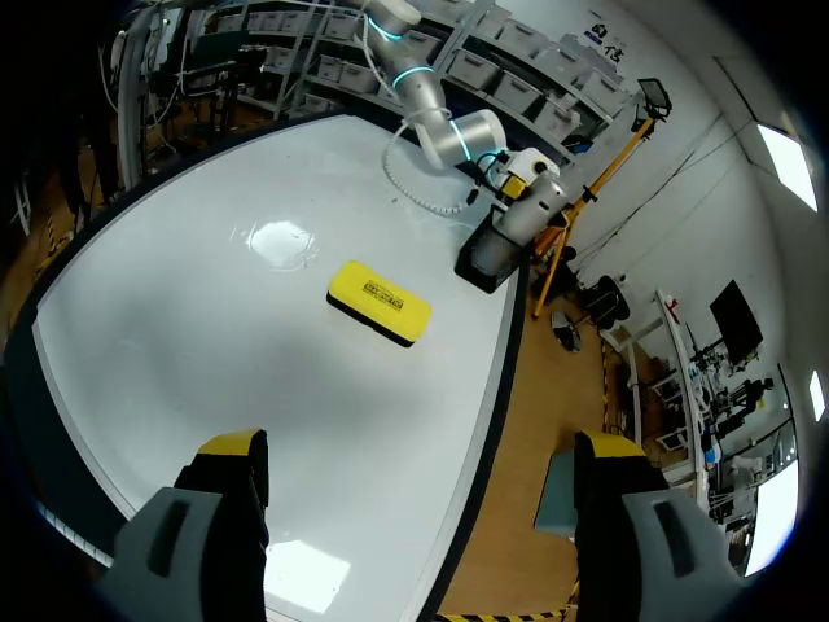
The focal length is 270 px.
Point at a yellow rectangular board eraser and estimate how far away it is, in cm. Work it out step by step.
Pixel: (360, 292)
Endpoints: (334, 277), (424, 330)
Span in the image = sqrt((424 - 334)^2 + (330 - 277)^2) = 104 px
Real span: about 11.0 cm
Depth = focal length * real span / span in the image = 270 * 11.0 / 104 = 28.6 cm
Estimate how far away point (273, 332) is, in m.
0.238
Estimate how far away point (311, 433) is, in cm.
20.6
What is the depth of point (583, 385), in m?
1.697
